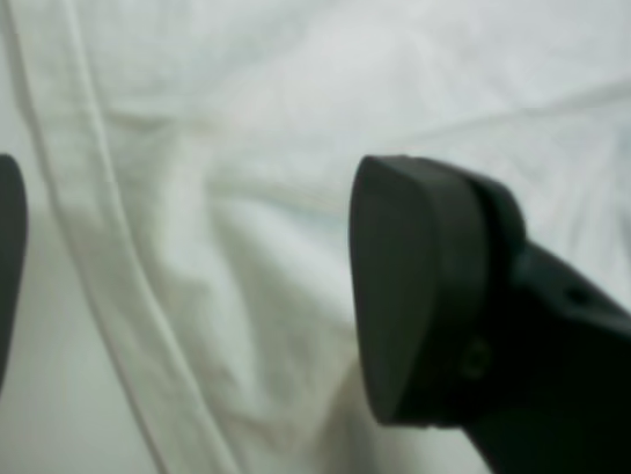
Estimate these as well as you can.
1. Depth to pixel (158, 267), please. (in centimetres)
18.4
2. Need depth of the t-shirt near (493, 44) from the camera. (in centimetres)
18.8
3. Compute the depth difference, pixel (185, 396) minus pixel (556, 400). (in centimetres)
10.2
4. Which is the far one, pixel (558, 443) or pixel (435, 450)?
pixel (435, 450)
